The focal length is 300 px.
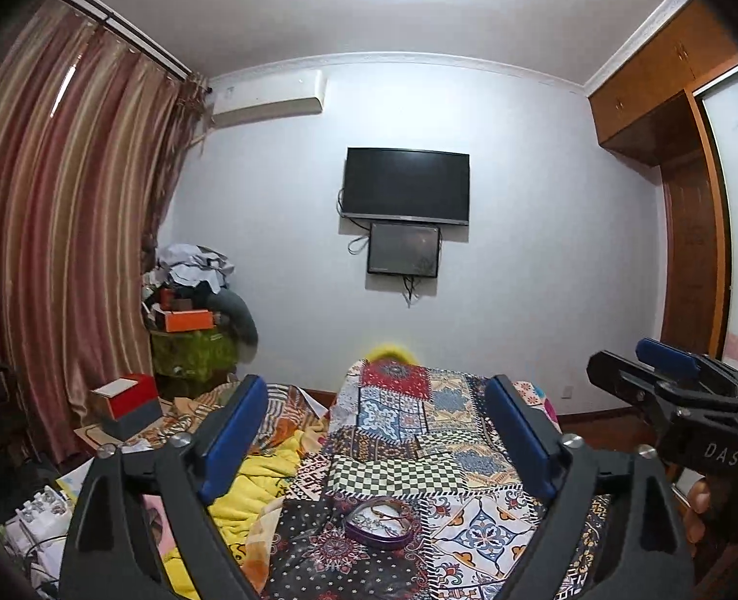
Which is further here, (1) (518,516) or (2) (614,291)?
(2) (614,291)

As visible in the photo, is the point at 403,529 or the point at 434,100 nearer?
the point at 403,529

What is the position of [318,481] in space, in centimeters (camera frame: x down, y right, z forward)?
(34.7, -9.9, 48.9)

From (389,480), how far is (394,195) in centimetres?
146.8

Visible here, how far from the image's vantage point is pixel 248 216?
1.79 meters

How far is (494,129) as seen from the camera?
157.0 centimetres

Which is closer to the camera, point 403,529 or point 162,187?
point 403,529

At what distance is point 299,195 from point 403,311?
3.153 ft

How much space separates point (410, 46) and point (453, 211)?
1244mm

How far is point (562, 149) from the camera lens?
152.1 centimetres

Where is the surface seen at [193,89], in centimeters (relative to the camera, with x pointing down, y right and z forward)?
(-158.2, -134.4, 153.7)

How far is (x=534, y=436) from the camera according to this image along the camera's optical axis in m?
0.09

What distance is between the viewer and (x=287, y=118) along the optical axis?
1.71 meters

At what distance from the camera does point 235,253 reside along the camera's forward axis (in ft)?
5.96

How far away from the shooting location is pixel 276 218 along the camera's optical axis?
1.77 meters

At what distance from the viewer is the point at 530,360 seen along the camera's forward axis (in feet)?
5.51

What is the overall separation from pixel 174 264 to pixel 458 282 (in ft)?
5.57

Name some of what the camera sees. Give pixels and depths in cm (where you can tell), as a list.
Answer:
- jewelry tray (383, 520): 37.4 cm
- wooden wardrobe (685, 256)
- patchwork bedspread (410, 420): 84.3 cm
- yellow blanket (253, 494): 47.0 cm
